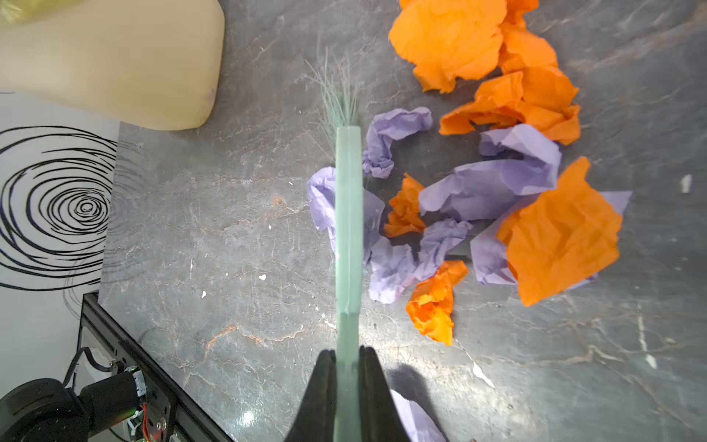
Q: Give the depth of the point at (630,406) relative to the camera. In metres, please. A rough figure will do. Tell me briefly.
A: Looking through the camera, the point at (630,406) is about 0.13 metres away.
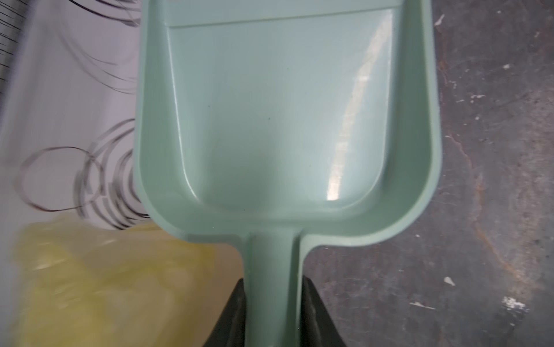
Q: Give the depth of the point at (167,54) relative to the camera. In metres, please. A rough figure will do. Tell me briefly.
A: Looking through the camera, the point at (167,54) is about 0.12 metres away.
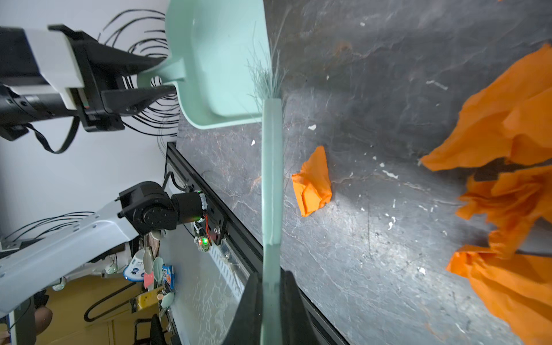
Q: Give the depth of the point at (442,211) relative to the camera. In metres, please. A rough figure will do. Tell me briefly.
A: Looking through the camera, the point at (442,211) is about 0.15 metres away.
